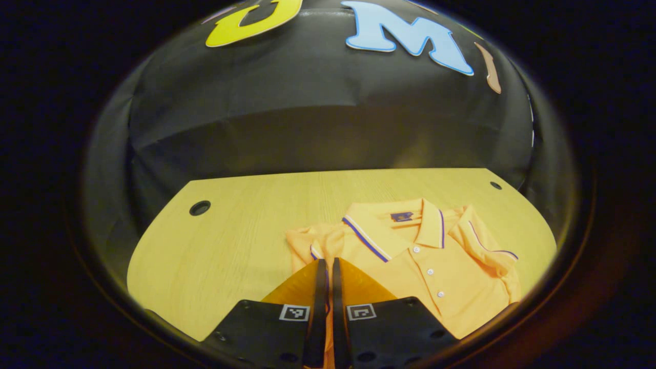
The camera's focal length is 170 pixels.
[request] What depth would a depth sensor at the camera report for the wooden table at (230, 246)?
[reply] ~19.9 cm
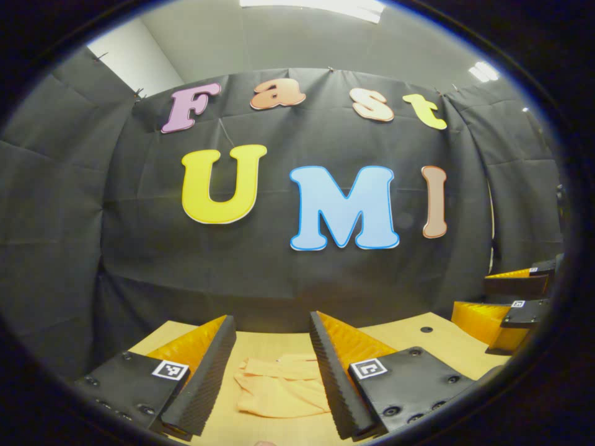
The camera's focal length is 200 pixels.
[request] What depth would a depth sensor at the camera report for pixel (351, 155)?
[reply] ~73.6 cm
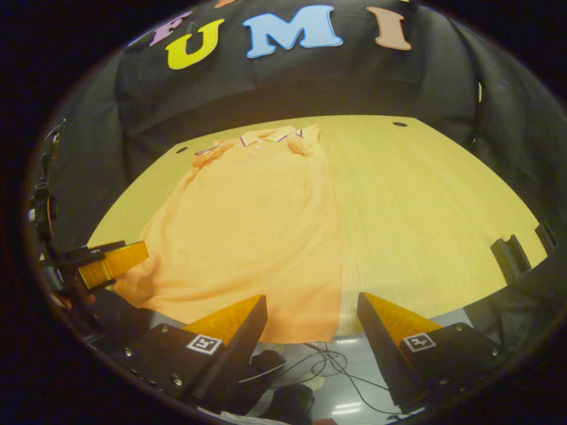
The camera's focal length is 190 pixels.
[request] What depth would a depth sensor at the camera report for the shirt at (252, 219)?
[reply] ~27.0 cm
